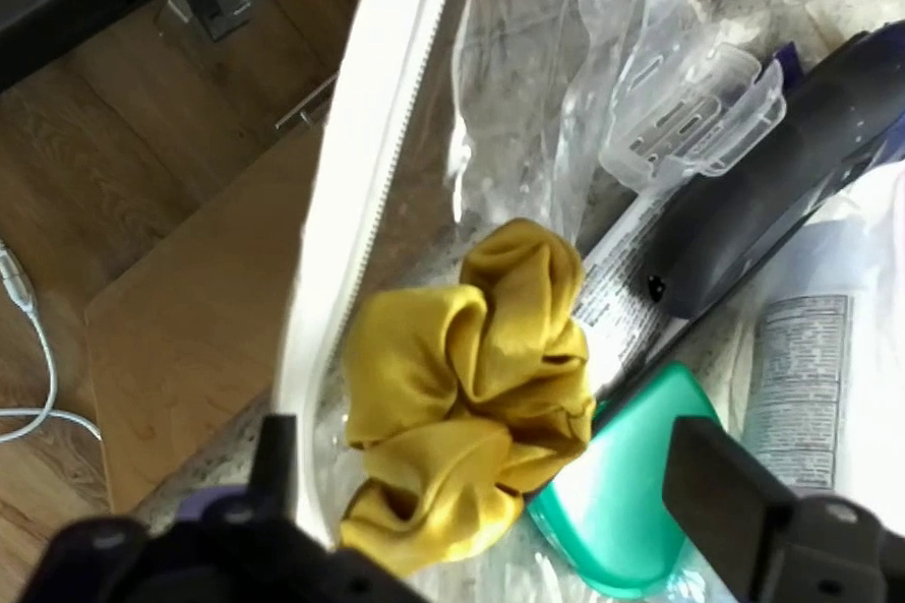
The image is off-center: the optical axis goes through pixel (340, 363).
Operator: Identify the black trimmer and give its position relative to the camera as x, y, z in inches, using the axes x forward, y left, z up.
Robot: (9.9, -5.9, 2.4)
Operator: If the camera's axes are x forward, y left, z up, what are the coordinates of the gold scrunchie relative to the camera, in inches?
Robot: (7.0, -1.2, -0.3)
